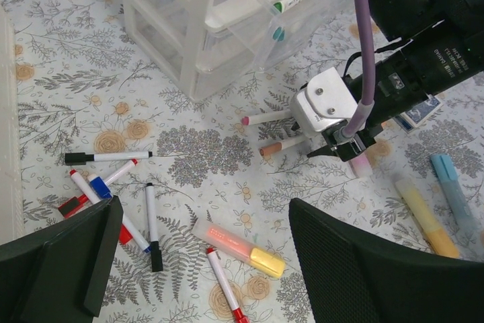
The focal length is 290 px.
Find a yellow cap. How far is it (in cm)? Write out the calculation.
Position in the image: (266, 262)
Endpoints: (250, 255), (283, 270)
Apparent size = sqrt((283 - 250)**2 + (270 - 255)**2) = 36 px
Physical size ~ 4.3 cm
Distance from the camera = focal length * physical size / apparent size = 290 * 4.3 / 36 = 34.6 cm
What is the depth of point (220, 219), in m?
0.362
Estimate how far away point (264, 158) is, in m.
0.405
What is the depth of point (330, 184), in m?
0.408
